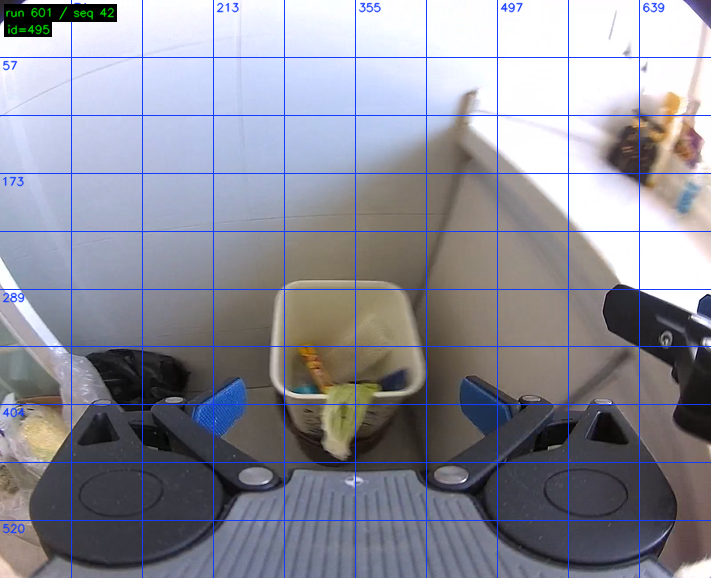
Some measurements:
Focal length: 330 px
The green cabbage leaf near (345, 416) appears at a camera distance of 406mm.
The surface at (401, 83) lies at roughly 374mm from the camera.
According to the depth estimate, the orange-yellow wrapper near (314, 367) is 615mm from the camera.
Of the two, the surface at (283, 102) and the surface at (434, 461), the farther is the surface at (434, 461).
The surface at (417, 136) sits 440mm from the camera.
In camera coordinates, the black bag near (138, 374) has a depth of 668mm.
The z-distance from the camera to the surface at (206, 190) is 432mm.
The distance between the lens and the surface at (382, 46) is 329mm.
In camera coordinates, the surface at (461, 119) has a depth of 426mm.
